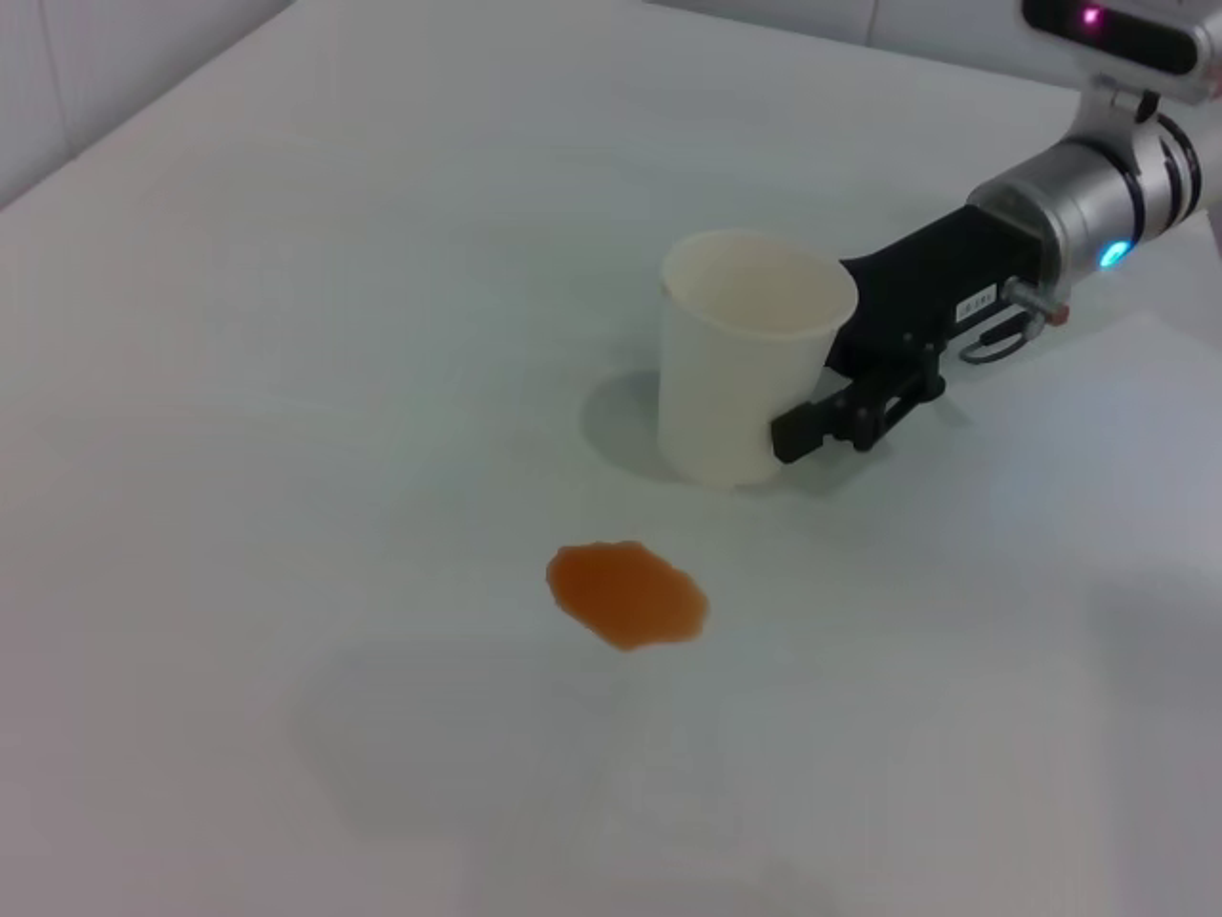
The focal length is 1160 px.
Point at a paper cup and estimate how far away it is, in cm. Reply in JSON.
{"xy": [743, 383], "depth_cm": 41.3}
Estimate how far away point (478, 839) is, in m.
0.330
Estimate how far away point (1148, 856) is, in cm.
35.5
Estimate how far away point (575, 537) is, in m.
0.427
